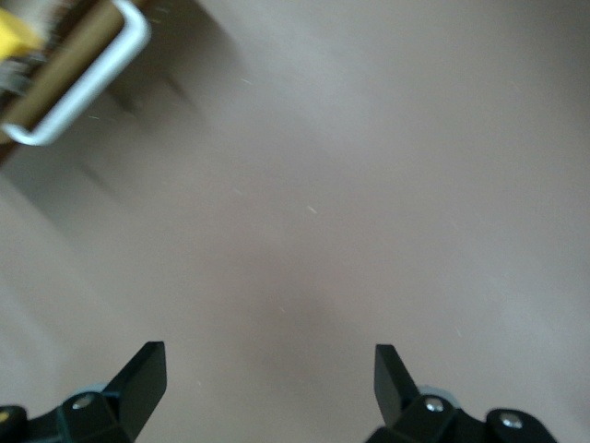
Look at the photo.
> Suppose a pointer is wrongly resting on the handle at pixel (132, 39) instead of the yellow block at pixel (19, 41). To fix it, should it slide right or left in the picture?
Left.
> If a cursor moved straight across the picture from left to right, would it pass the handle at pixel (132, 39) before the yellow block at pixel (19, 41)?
No.
